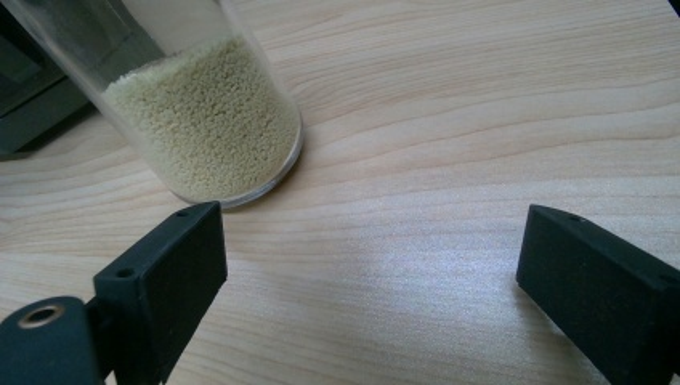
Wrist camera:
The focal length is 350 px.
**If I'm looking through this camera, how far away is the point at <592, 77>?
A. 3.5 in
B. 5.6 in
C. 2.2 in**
B

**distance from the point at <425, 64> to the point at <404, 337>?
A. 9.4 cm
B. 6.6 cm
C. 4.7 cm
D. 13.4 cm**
D

